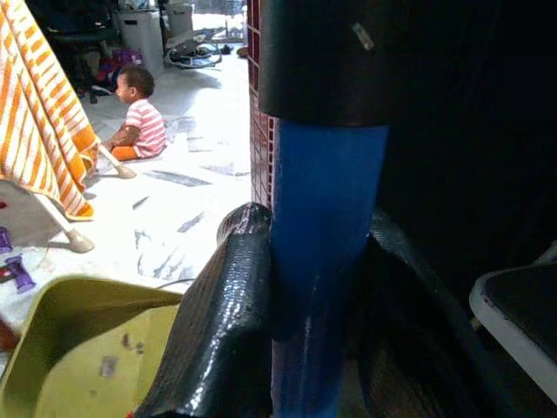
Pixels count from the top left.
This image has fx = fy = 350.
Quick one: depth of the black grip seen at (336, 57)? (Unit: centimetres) Approximately 5.4 centimetres.
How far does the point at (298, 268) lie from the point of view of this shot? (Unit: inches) Approximately 2.7 inches.
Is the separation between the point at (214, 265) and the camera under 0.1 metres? Yes.
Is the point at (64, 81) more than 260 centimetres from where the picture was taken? No.
